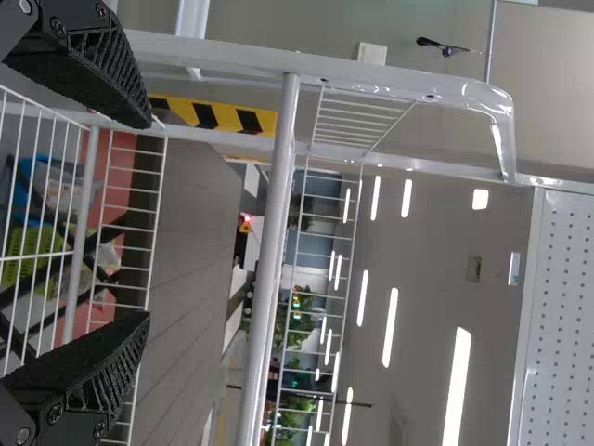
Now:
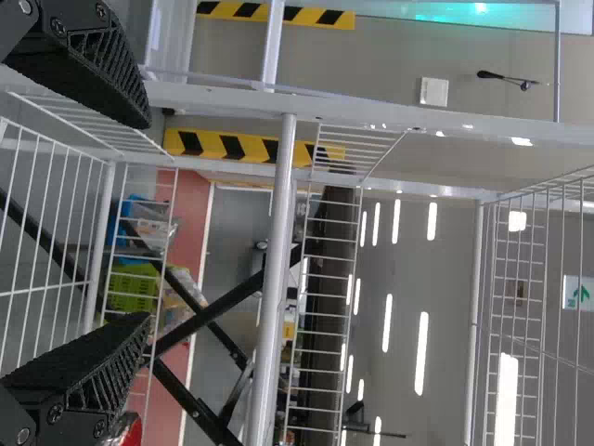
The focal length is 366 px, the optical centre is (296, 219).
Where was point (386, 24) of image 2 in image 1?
out of view
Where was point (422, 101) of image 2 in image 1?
hidden
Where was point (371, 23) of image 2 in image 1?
out of view
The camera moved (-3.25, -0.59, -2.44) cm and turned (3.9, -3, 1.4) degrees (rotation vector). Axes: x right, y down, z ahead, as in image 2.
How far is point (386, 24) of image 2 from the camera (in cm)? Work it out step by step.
Match in image 1: out of view, so can't triangulate
Depth: about 161.7 cm
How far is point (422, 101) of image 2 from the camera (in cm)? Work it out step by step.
Match in image 1: hidden, so can't triangulate
Depth: about 156.4 cm
